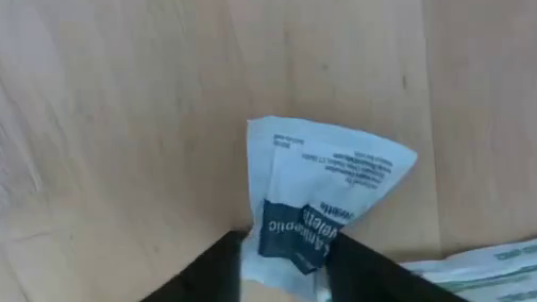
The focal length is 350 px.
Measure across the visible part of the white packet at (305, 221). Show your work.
Real span ~ 5.2 cm
Edge pixels: (283, 289), (337, 125)
Span in pixels = sqrt((337 - 283)**2 + (289 - 125)**2) = 173 px
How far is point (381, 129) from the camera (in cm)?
9.3
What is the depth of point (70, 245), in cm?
11.0
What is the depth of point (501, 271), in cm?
10.6
